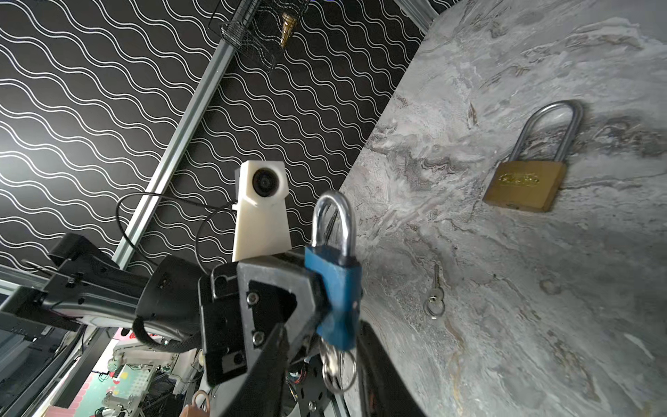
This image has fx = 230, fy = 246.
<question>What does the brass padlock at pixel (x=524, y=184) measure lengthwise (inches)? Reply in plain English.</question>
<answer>I'd say 4.6 inches.</answer>
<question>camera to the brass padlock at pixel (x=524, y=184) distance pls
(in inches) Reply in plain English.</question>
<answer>It's about 8.9 inches away.</answer>
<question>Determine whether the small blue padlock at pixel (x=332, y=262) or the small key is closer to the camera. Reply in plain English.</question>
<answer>The small blue padlock is nearer the lens.</answer>
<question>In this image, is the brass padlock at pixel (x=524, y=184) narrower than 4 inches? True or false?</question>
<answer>true</answer>
